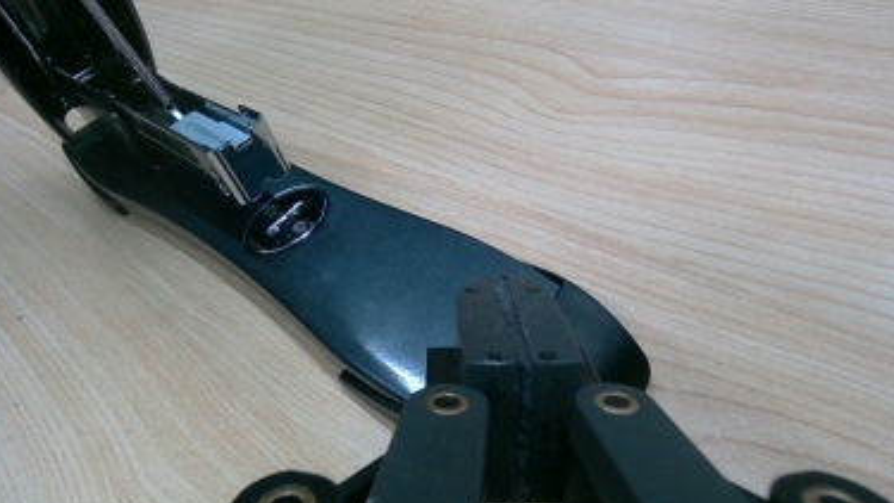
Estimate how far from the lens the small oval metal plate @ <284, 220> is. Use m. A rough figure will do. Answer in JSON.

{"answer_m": 0.15}

